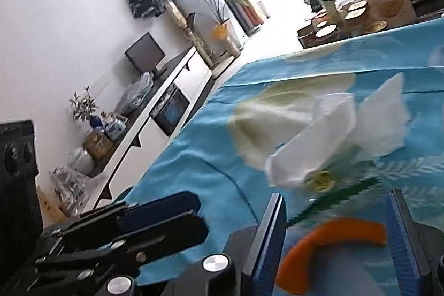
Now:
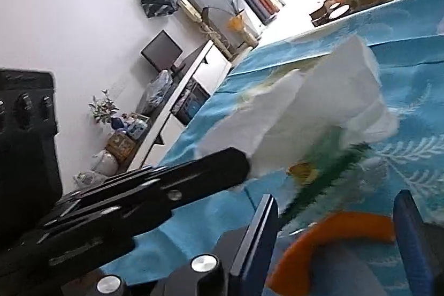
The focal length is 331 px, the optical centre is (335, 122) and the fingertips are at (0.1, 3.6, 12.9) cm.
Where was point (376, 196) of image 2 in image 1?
[370, 205]
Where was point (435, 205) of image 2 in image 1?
[423, 216]
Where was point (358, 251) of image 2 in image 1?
[354, 253]
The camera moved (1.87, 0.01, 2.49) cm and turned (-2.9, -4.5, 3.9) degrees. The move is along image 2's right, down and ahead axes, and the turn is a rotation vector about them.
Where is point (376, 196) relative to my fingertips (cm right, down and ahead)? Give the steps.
In image 1: (370, 205)
Lens distortion: small
Without the rotation = (370, 205) rotated by (2.9, 4.5, -3.9) degrees = (401, 185)
Shift in x = 401 − 376 = 25 px
Pixels from centre = 401 − 335 = 66 px
Depth = (focal length × move right − pixels from centre × move ahead) / shift = (331 × 1.87 − 66 × 2.49) / 25 = (618.97 − 164.34) / 25 = 454.63 / 25 = 18.2 cm
Right of the camera = (x − centre x) × depth / focal length = (376 − 335) × 18.2 / 331 = 2.3 cm
Down from the camera = (y − centre y) × depth / focal length = (196 − 122) × 18.2 / 331 = 4.1 cm
Offset = (right, down, depth) − fingertips = (2.3, 4.1, 18.2) − (0.1, 3.6, 12.9) = (2.2, 0.5, 5.3) cm
Between the fingers? no
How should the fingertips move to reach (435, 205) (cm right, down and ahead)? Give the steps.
In image 1: (423, 216)
Lens distortion: small
Without the rotation = (423, 216) rotated by (2.9, 4.5, -3.9) degrees = (456, 193)
Shift in x = 456 − 435 = 21 px
Pixels from centre = 456 − 335 = 121 px
Depth = (focal length × move right − pixels from centre × move ahead) / shift = (331 × 1.87 − 121 × 2.49) / 21 = (618.97 − 301.29) / 21 = 317.68 / 21 = 15.1 cm
Right of the camera ≈ 4.8 cm
Down from the camera ≈ 4.0 cm
Offset = (right, down, depth) − fingertips = (4.8, 4.0, 15.1) − (0.1, 3.6, 12.9) = (4.7, 0.4, 2.2) cm
Between the fingers? no
